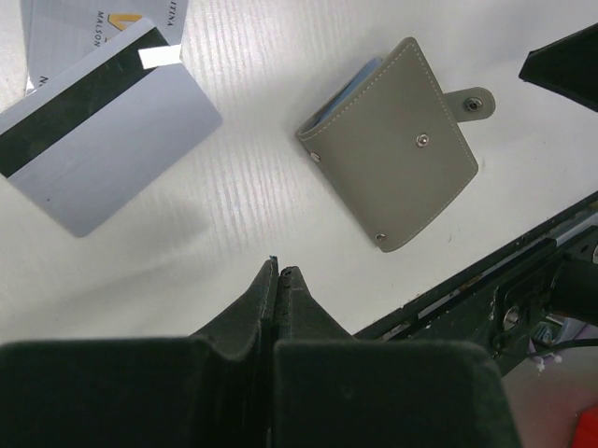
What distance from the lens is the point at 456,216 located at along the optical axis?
0.295 meters

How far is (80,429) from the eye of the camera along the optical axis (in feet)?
0.096

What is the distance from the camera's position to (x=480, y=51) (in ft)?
0.871

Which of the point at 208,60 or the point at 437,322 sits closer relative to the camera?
the point at 208,60

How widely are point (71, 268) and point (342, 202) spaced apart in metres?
0.150

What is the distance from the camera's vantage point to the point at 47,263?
0.156m

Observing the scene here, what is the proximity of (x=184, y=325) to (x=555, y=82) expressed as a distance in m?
0.237

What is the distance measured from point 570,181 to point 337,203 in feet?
0.995

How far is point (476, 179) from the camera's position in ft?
0.974

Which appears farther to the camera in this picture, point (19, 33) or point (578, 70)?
point (578, 70)

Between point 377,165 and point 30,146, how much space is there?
6.56 inches

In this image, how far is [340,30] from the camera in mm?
204

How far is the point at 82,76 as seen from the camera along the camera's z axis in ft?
0.483

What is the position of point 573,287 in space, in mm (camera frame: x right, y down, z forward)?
(278, 61, 370)

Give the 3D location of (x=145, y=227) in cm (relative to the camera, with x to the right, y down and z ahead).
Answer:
(-7.4, -0.1, 17.4)

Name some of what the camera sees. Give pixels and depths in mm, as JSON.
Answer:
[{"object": "card holder", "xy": [392, 144], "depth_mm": 209}]

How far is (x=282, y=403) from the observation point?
3.1 centimetres
